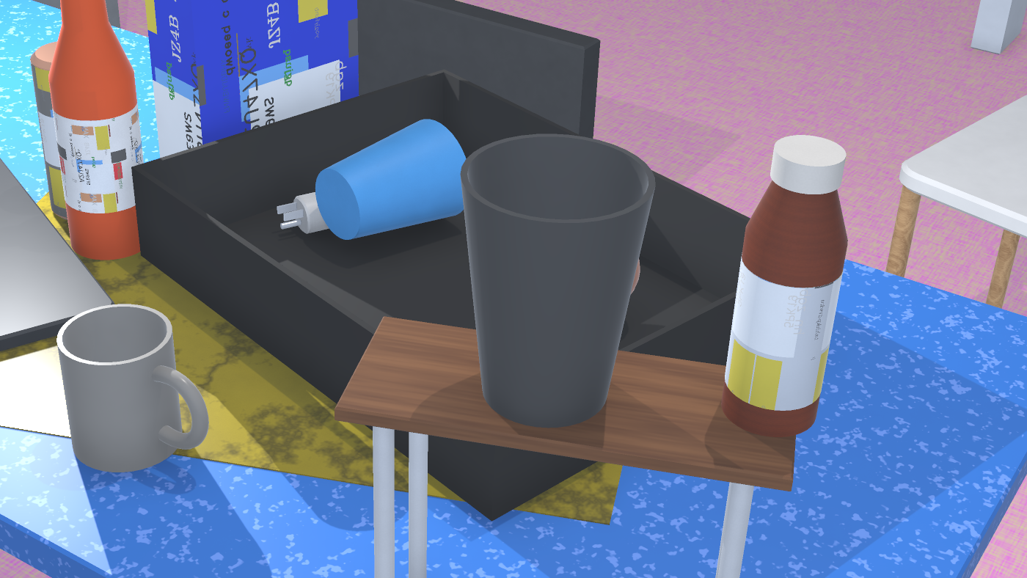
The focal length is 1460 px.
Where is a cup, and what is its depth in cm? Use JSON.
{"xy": [394, 183], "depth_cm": 109.4}
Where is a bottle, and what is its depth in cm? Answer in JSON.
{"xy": [787, 291], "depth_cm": 62.6}
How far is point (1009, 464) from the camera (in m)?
0.933
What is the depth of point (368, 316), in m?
1.045
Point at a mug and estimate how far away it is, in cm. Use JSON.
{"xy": [126, 394], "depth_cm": 86.2}
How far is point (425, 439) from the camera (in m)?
0.762
